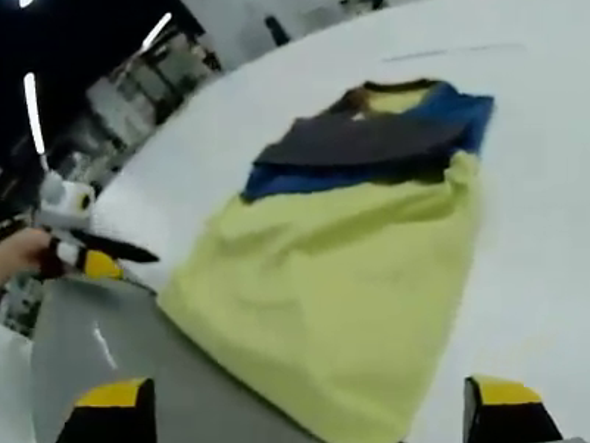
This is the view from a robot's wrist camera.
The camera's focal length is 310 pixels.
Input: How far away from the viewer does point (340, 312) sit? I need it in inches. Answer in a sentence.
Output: I'd say 9.1 inches.
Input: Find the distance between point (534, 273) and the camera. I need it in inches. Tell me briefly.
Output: About 6.6 inches from the camera.
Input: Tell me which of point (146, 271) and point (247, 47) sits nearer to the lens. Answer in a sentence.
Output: Point (146, 271) is closer to the camera.
